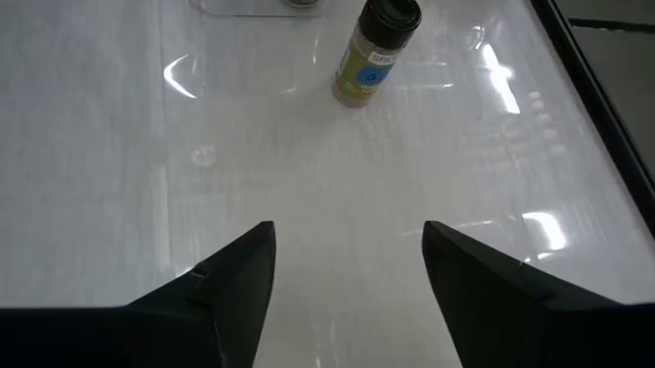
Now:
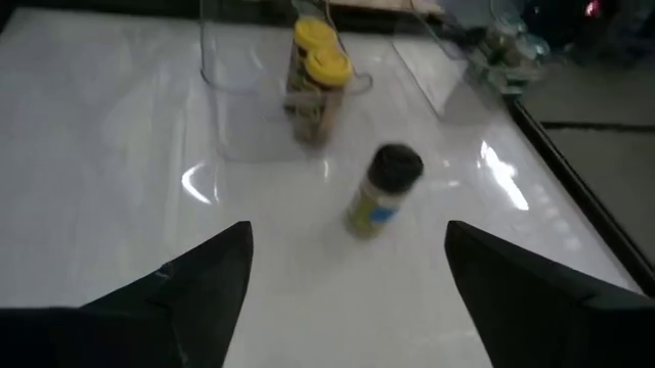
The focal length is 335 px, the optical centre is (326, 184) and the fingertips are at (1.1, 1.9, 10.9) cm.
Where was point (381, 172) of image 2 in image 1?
[373, 18]
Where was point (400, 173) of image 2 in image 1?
[394, 23]
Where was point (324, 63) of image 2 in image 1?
out of view
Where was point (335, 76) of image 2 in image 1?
out of view
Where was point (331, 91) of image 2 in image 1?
out of view
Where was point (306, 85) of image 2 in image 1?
out of view
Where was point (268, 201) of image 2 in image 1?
[251, 63]
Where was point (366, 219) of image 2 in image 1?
[355, 81]
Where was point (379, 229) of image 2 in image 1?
[369, 95]
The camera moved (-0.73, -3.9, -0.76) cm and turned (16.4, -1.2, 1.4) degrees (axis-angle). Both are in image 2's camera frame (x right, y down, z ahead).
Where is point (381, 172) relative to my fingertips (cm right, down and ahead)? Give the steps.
Match in image 1: (373, 18)
Lens distortion: small
Corrected for the turn = (373, 18) rotated by (-16.4, 1.2, -1.4) degrees = (373, 124)
Parallax in y = 124 - 172 = -48 px
Pixels from centre = 124 - 184 = -60 px
Depth = (focal length * move down - pixels from centre * move ahead) / parallax = (335 * (-3.9) - (-60) * (-0.76)) / (-48) = (-1306.5 - 45.6) / (-48) = -1352.1 / (-48) = 28.2 cm
Right of the camera = (x - centre x) * depth / focal length = (381 - 326) * 28.2 / 335 = 4.6 cm
Down from the camera = (y - centre y) * depth / focal length = (172 - 184) * 28.2 / 335 = -1.0 cm
Offset = (right, down, depth) - fingertips = (4.6, -1.0, 28.2) - (1.1, 1.9, 10.9) = (3.5, -2.9, 17.3) cm
If I closed now, would that point be between the fingertips? no
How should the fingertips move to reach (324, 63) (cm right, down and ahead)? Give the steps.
Match in image 1: out of view, so can't triangulate
Depth: about 33.2 cm
Right of the camera = (x - centre x) * depth / focal length = (324 - 326) * 33.2 / 335 = -0.2 cm
Down from the camera = (y - centre y) * depth / focal length = (63 - 184) * 33.2 / 335 = -12.0 cm
Offset = (right, down, depth) - fingertips = (-0.2, -12.0, 33.2) - (1.1, 1.9, 10.9) = (-1.3, -13.9, 22.3) cm
If I closed now, would that point be between the fingertips? no
